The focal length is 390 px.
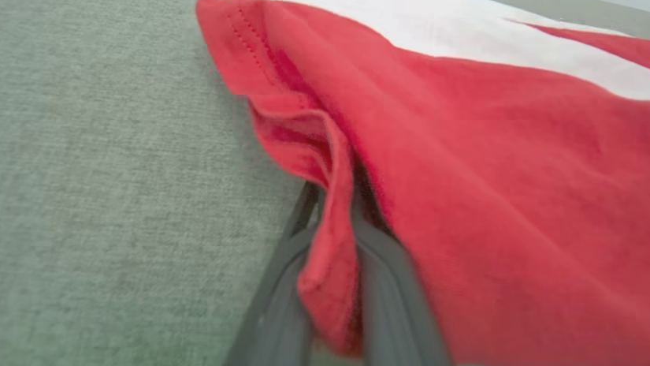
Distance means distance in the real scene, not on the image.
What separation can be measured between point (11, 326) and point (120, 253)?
28 mm

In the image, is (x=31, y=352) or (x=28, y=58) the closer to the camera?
(x=31, y=352)

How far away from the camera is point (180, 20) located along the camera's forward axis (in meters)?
0.164

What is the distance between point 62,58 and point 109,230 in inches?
3.05

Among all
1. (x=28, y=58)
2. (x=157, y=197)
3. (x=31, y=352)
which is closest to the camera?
(x=31, y=352)

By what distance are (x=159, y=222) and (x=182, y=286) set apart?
0.020m

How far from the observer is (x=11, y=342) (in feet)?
0.296

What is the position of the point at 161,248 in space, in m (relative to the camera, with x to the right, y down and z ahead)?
(-0.044, 0.018, 0.107)

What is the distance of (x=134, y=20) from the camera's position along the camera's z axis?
0.520ft

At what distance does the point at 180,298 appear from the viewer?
101 mm

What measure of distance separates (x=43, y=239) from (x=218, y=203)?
1.80 inches

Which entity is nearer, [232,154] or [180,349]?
[180,349]

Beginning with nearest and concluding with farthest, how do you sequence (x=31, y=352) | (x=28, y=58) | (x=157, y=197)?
(x=31, y=352), (x=157, y=197), (x=28, y=58)

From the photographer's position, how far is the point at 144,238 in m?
0.108

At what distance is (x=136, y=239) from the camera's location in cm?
10.7

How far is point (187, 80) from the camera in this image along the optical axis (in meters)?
0.142

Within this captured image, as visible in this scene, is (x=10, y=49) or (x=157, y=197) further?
(x=10, y=49)

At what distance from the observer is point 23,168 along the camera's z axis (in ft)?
0.368

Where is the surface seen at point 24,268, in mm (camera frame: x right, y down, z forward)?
(-76, 22, 98)

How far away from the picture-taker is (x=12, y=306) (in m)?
0.094

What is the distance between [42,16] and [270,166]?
0.121 metres

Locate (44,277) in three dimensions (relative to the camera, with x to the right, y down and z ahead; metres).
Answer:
(-0.070, 0.024, 0.098)

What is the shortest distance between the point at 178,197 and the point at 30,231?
3.8cm
